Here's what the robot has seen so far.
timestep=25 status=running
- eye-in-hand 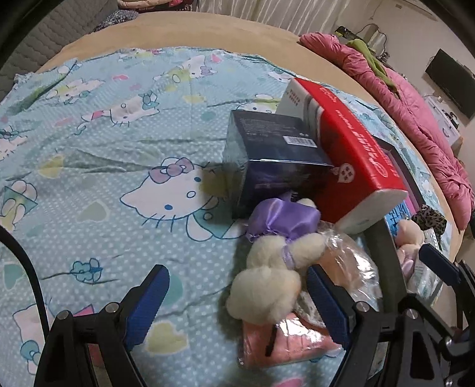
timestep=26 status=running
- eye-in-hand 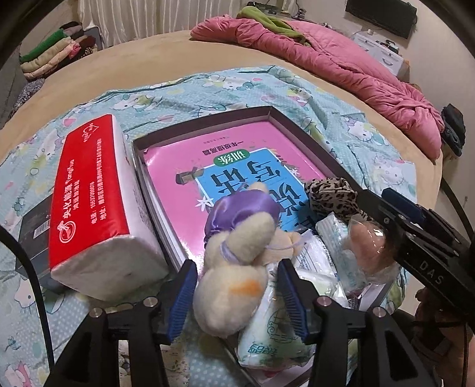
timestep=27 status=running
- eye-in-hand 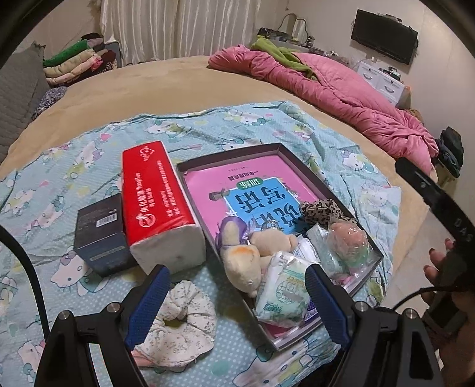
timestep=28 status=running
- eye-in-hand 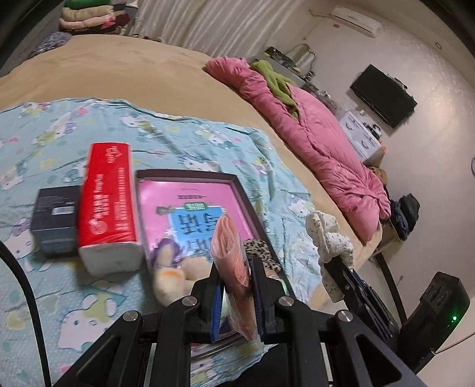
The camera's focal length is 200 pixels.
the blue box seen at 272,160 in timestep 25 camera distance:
5.2 in.
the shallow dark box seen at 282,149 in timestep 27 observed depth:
15.6 in.
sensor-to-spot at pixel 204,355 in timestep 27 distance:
6.1 in.
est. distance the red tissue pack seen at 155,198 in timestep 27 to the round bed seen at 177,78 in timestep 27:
34.8 in.
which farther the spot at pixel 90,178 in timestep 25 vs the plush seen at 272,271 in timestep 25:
The spot at pixel 90,178 in timestep 25.
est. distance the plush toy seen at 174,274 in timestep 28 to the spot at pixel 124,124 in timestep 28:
15.5 in.
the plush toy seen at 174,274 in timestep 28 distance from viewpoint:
7.8 in.
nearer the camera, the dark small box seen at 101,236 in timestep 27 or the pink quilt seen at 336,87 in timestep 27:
The dark small box.
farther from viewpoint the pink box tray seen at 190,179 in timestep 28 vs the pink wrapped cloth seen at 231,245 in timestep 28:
The pink box tray.
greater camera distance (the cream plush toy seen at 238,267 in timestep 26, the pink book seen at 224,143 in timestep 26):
The pink book.
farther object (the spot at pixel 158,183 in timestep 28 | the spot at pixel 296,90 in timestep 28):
The spot at pixel 296,90 in timestep 28.
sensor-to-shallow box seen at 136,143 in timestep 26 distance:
8.5 in.
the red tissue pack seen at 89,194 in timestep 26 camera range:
4.2 in.
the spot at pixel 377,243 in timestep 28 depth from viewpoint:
33.0 in.
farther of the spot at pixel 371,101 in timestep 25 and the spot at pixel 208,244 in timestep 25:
The spot at pixel 371,101 in timestep 25.
